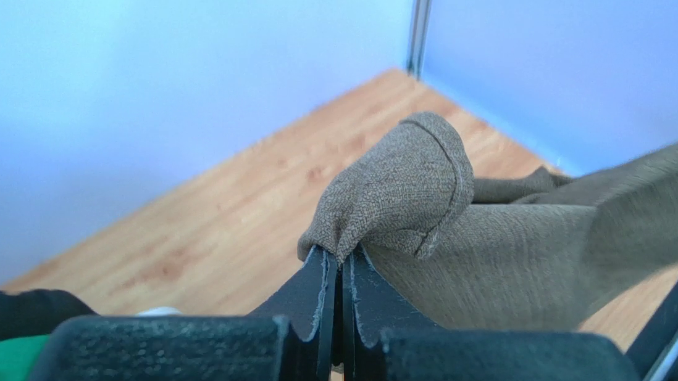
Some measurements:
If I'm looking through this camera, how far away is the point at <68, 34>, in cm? 50.1cm.
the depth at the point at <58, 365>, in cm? 3.1cm.
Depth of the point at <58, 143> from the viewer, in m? 0.572m.
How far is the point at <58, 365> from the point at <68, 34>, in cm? 60.4cm.
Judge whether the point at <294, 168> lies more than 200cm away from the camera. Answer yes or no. No.
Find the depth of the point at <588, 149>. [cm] 77.6cm.
